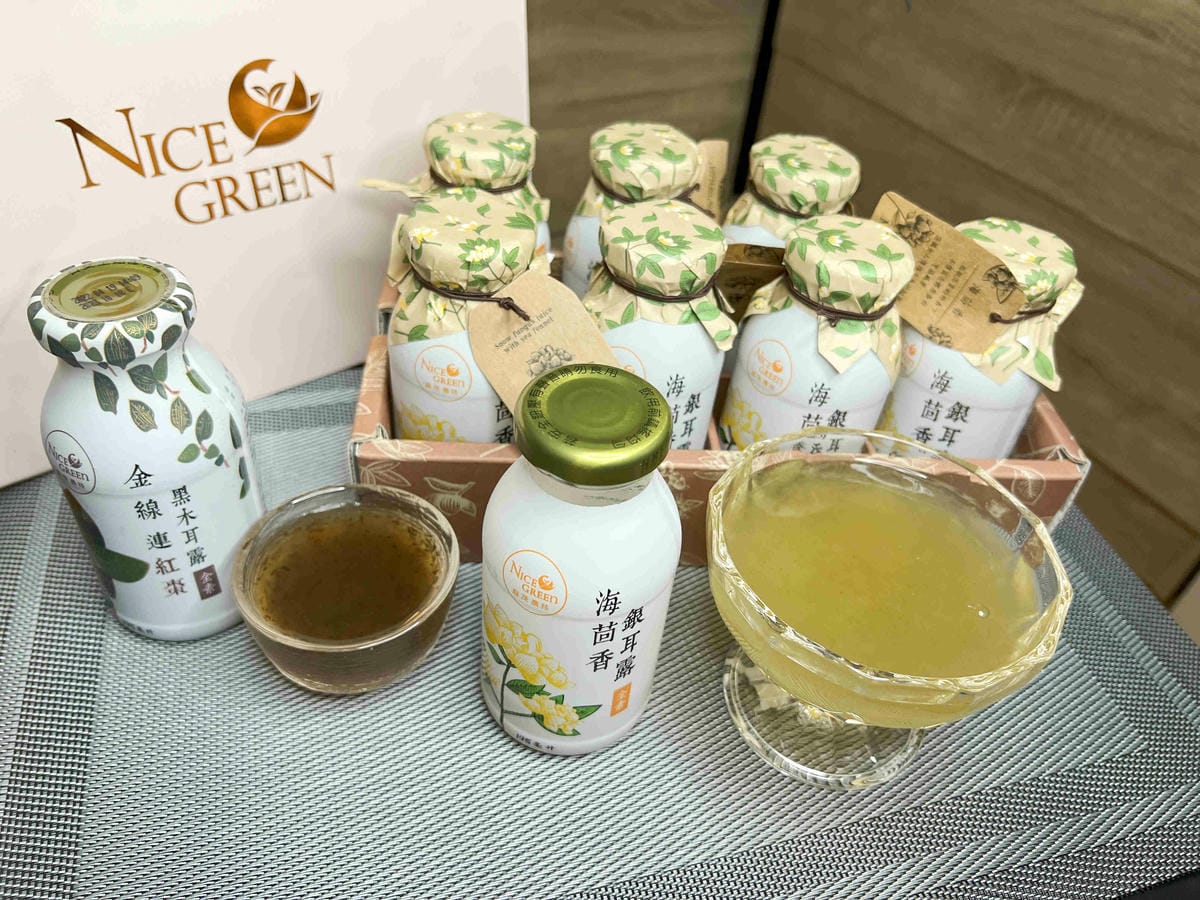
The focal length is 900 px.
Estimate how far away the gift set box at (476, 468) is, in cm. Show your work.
Edges: (350, 430), (1077, 497)
Real span: about 32.6 cm
Apparent span = sqrt((1077 - 350)^2 + (497 - 430)^2) = 730 px
Depth = focal length * real span / apparent span = 900 * 32.6 / 730 = 40.2 cm
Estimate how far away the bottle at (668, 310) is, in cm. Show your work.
Edges: (645, 202), (676, 450)
Real span: about 9.8 cm
Apparent span = sqrt((676 - 645)^2 + (450 - 202)^2) = 250 px
Depth = focal length * real span / apparent span = 900 * 9.8 / 250 = 35.3 cm
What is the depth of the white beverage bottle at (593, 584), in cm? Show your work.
Edges: (585, 364), (578, 756)
Real span: about 11.9 cm
Apparent span = sqrt((585 - 578)^2 + (756 - 364)^2) = 392 px
Depth = focal length * real span / apparent span = 900 * 11.9 / 392 = 27.3 cm
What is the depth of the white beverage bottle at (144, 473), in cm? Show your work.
Edges: (118, 257), (187, 639)
Real span: about 12.7 cm
Apparent span = sqrt((187 - 118)^2 + (639 - 257)^2) = 388 px
Depth = focal length * real span / apparent span = 900 * 12.7 / 388 = 29.5 cm
